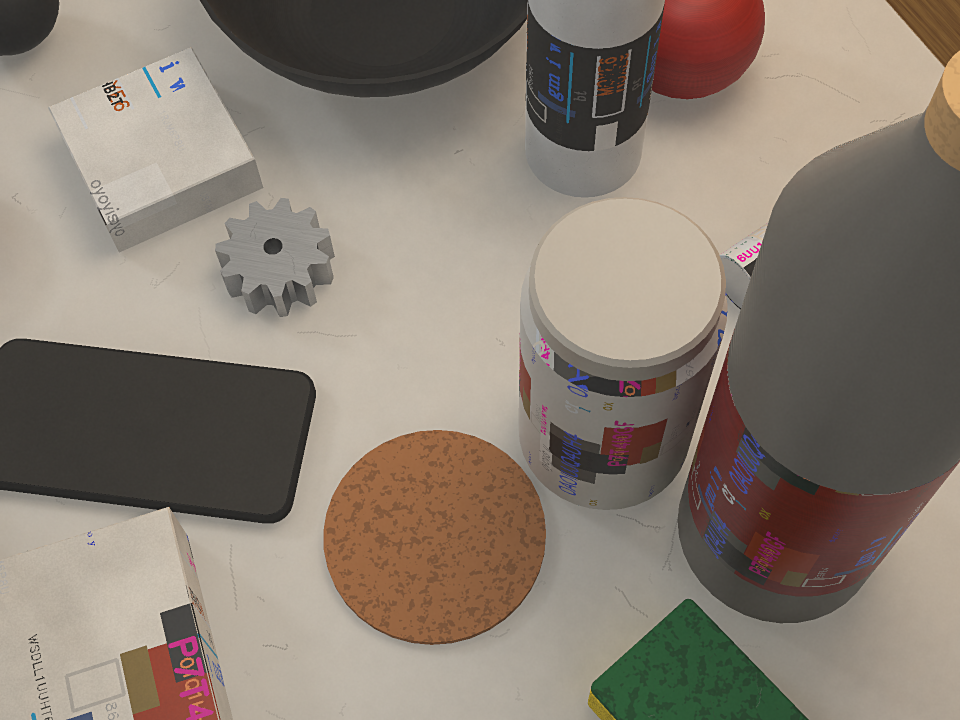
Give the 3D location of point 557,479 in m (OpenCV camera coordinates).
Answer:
(0.034, 0.052, 0.587)

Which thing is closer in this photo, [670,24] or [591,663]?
[591,663]

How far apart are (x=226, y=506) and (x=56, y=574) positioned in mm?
80

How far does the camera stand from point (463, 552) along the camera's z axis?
0.59m

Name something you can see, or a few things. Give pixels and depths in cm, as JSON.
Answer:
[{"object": "jar", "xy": [617, 349], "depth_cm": 48.1}, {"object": "gear", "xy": [275, 257], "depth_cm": 64.6}]

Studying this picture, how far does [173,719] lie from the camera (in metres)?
0.53

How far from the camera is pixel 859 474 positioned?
1.409 feet

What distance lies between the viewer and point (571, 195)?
26.82 inches

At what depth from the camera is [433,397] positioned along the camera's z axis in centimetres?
63.3

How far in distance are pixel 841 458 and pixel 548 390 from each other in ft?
0.43

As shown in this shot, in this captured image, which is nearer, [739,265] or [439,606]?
[439,606]

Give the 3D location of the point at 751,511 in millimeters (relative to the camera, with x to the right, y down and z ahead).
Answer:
(99, 55, 494)

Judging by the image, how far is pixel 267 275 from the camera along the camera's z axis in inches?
25.25

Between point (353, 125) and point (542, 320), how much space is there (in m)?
0.26

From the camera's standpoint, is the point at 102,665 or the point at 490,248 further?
the point at 490,248

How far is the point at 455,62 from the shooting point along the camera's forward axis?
64.7cm

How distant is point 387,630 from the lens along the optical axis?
0.58 m

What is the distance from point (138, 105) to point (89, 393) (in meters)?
0.15
